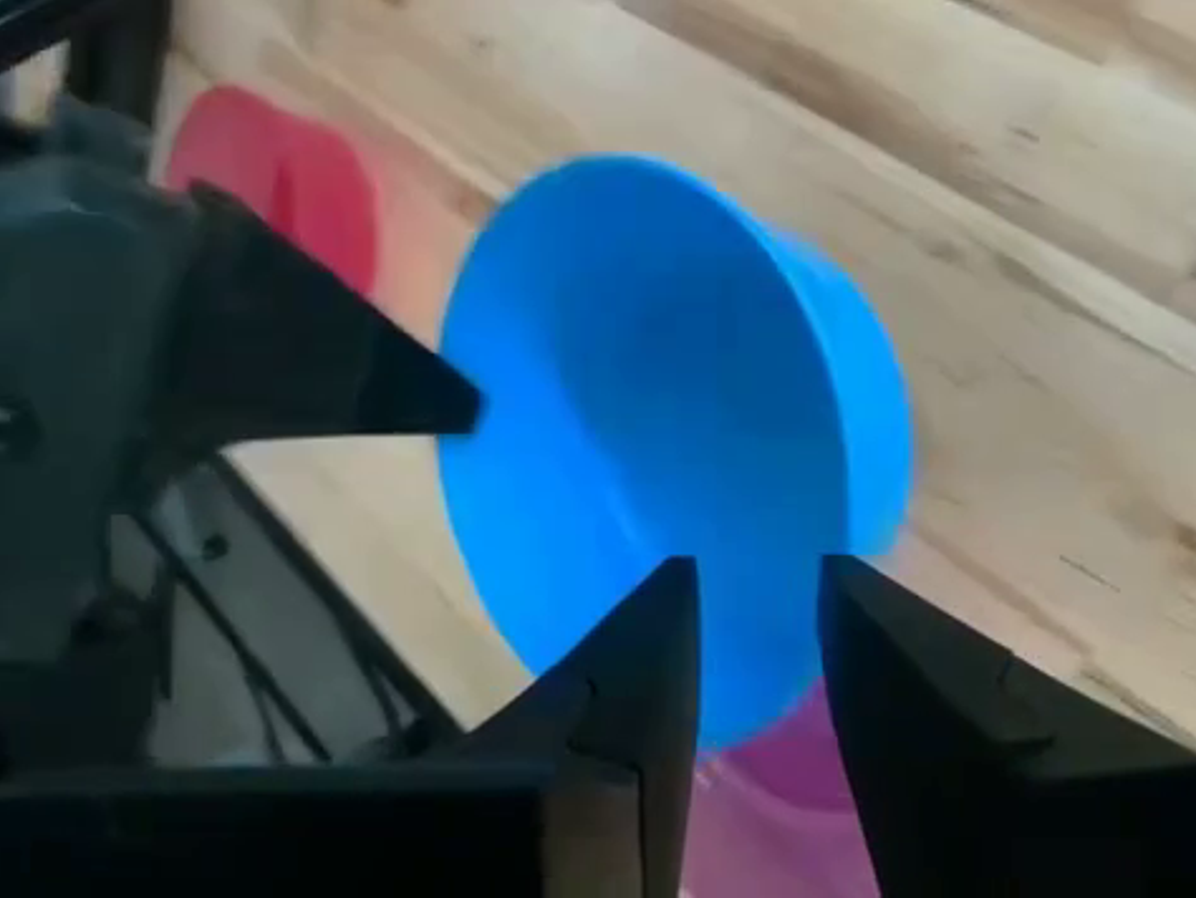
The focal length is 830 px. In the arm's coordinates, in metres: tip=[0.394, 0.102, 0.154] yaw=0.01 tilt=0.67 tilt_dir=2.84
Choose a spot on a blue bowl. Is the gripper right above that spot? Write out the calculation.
Blue bowl: pixel (667, 341)
Going straight down, the gripper lands at: (886, 529)
Gap right in the picture ≈ -0.067 m
Gap up in the picture ≈ 0.029 m
Picture right, in the arm's axes = (cos(yaw), sin(yaw)) = (cos(0.01), sin(0.01)) = (1.000, 0.010)
Picture up, in the arm's axes = (-sin(yaw), cos(yaw)) = (-0.010, 1.000)
Move = gap right · picture right + gap up · picture up = -0.067 · (1.000, 0.010) + 0.029 · (-0.010, 1.000) = (-0.067, 0.028) m
New position = tip + move = (0.394, 0.102) + (-0.067, 0.028) = (0.327, 0.130) m
Distance to move = √((-0.067)² + 0.028²) = 0.073 m
Lined up (within 0.02 m)? 0.073 ≥ 0.02, so no
